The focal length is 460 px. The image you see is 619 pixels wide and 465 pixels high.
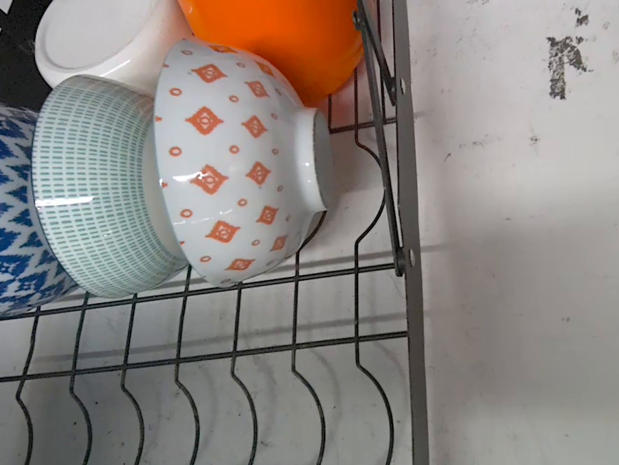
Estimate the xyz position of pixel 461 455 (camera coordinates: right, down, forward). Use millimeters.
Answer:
(77, 106, 217)

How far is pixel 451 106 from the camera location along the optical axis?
29.8 centimetres

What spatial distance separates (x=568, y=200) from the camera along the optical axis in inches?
9.59

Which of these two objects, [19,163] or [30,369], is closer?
[19,163]

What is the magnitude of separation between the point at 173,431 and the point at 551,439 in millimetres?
211

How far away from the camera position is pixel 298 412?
10.19 inches

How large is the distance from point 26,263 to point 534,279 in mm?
269

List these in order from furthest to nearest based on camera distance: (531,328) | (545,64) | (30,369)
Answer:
(30,369) > (545,64) > (531,328)

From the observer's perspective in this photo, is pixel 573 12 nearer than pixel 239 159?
No

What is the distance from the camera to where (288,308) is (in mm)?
285

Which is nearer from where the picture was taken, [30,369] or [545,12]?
[545,12]

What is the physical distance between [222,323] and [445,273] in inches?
5.54

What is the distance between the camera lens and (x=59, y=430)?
1.046 ft

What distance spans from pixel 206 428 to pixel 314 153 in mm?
161

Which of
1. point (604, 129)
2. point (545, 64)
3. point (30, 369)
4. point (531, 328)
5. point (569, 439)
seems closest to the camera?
point (569, 439)

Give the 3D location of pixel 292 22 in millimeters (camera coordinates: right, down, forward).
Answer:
(-6, -109, 273)

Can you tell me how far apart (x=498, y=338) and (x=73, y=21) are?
327 mm

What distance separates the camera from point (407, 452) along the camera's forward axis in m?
0.23

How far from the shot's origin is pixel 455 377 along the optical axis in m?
0.23

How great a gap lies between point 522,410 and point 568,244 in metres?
0.09

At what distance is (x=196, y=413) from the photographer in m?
0.28

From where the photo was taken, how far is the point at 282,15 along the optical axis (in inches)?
10.56

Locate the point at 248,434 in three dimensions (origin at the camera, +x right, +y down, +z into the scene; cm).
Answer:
(-3.2, 10.6, 26.5)
